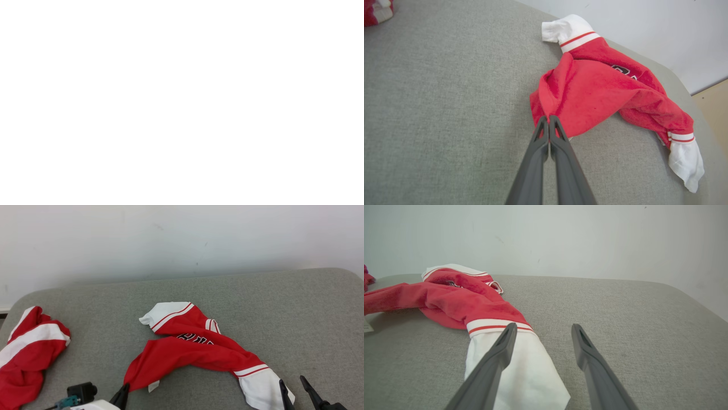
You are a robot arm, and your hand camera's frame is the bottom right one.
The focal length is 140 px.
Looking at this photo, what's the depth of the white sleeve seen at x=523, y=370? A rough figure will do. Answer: 5 inches.
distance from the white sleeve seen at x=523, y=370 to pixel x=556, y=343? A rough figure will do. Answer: 3 inches.
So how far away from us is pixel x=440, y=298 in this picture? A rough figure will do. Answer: 7 inches.
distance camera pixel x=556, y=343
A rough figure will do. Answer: 8 inches.
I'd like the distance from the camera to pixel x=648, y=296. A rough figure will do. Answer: 13 inches.
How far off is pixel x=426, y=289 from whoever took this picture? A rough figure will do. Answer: 8 inches.
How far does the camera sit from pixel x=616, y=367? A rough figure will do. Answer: 7 inches.
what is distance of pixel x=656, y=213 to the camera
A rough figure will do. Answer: 19 inches.
